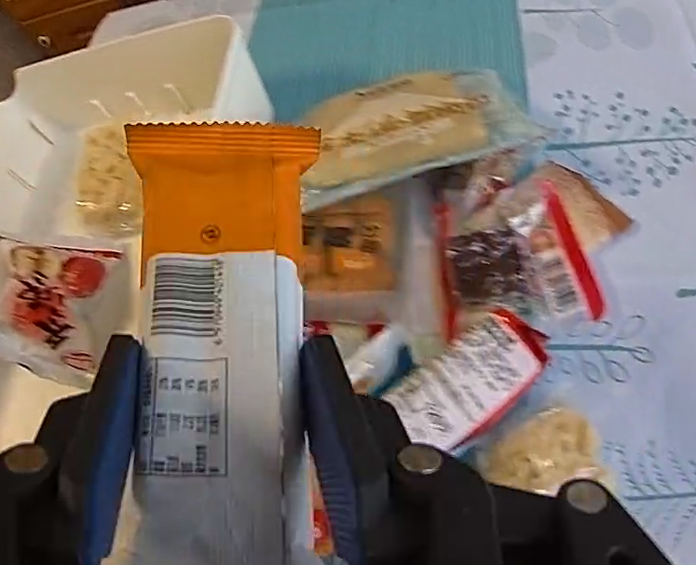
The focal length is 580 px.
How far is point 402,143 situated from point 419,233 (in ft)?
0.158

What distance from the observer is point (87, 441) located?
0.078m

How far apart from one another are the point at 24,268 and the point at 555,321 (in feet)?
1.074

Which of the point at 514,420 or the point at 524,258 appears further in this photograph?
the point at 524,258

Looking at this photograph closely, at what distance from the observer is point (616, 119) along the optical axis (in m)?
0.337

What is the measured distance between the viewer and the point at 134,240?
1.294 feet

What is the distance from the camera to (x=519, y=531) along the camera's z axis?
76 millimetres

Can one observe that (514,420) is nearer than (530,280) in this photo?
Yes

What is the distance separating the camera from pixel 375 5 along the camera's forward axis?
0.431m

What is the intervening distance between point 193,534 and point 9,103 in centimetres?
45.9

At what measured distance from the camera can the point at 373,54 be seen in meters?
0.409

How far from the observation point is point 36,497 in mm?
66

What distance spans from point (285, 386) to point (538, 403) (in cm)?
21.3

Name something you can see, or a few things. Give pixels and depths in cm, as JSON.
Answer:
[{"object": "blue-and-white tree-print tablecloth", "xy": [685, 137], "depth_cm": 31.8}]

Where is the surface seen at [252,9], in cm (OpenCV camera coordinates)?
(-8.0, -24.7, 47.0)

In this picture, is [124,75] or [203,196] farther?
[124,75]

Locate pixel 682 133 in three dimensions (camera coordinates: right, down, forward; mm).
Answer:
(225, -85, 320)

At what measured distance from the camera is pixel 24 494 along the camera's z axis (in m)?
0.064
